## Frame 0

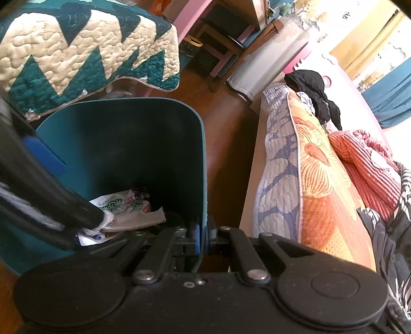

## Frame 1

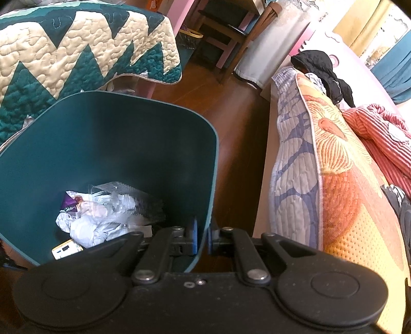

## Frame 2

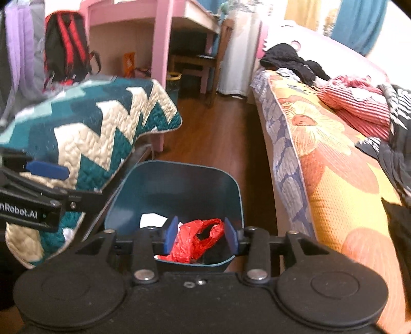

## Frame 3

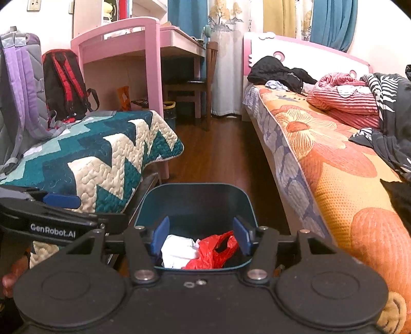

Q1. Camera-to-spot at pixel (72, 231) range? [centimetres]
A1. About 11.2 cm from the camera.

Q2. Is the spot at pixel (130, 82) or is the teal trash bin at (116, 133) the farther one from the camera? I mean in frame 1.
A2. My answer is the spot at pixel (130, 82).

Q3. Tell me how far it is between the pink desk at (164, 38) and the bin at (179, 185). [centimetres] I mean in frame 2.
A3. Best guess: 56.6 cm.

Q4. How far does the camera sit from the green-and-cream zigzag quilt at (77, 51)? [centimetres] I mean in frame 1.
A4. 23.1 cm from the camera.

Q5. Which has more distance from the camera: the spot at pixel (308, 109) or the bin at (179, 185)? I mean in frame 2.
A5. The spot at pixel (308, 109), it's more distant.

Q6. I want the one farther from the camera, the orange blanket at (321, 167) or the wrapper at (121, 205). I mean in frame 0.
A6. The orange blanket, by depth.

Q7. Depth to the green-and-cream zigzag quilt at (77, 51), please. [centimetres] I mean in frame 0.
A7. It's 21.9 cm away.

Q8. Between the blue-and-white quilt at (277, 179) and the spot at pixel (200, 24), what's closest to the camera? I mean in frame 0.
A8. Should be the blue-and-white quilt at (277, 179).

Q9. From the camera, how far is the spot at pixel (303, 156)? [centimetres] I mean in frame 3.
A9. That's 39.0 cm.

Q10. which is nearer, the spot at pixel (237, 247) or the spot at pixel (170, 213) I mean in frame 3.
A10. It's the spot at pixel (237, 247).

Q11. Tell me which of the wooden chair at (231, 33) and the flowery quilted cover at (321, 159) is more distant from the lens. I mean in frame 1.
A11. My answer is the wooden chair.

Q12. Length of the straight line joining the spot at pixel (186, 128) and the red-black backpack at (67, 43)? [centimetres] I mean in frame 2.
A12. That's roughly 84.5 cm.

